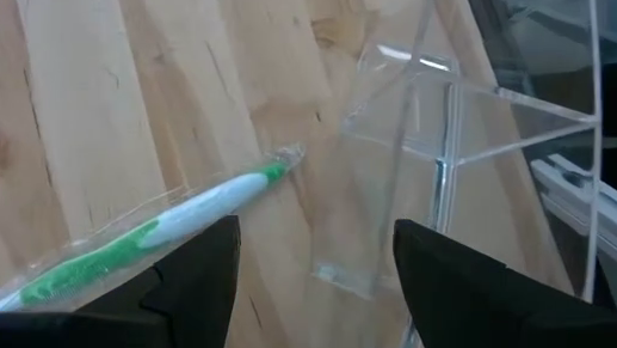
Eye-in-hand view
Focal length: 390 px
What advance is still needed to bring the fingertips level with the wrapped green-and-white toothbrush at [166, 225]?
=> Approx. 5.2 cm.
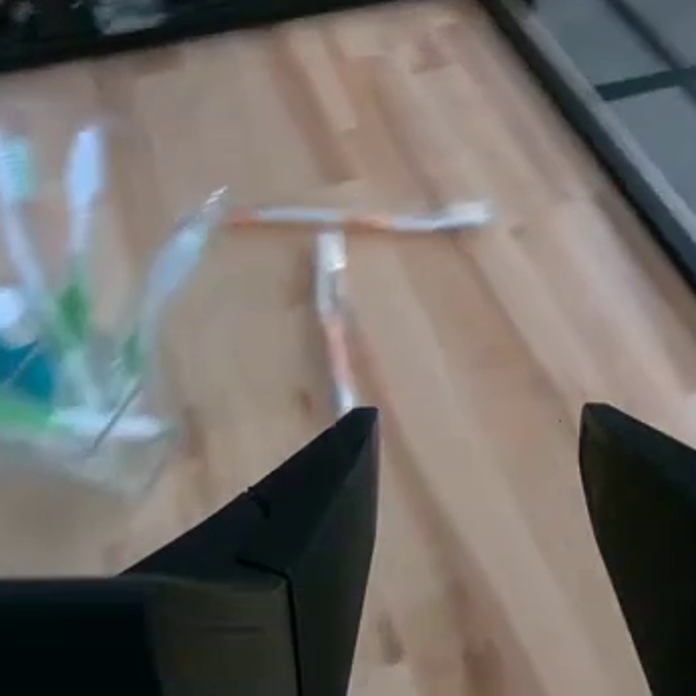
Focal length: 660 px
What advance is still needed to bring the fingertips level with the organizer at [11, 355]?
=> Approx. 19.5 cm.
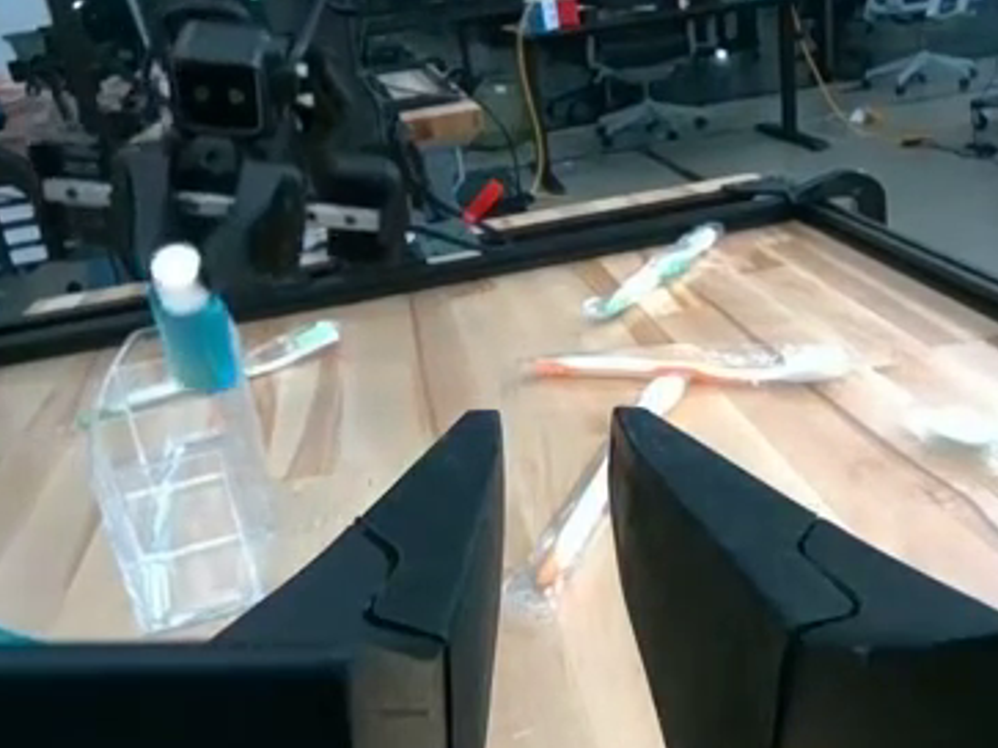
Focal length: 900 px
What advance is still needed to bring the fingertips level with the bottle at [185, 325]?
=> Approx. 24.4 cm.
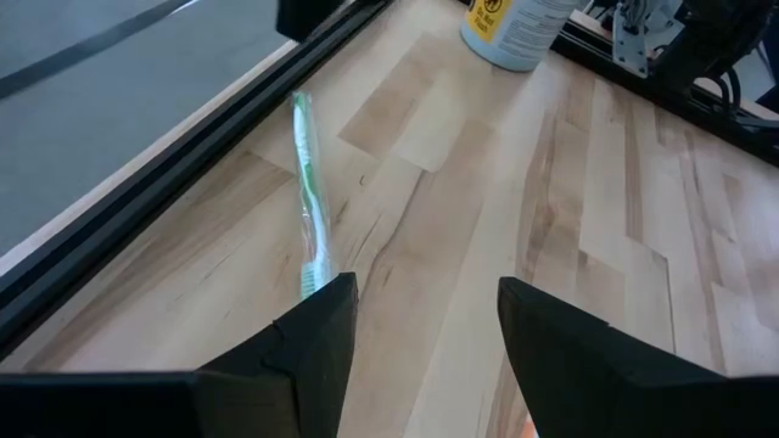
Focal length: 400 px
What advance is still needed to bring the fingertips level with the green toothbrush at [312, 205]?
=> Approx. 14.8 cm.
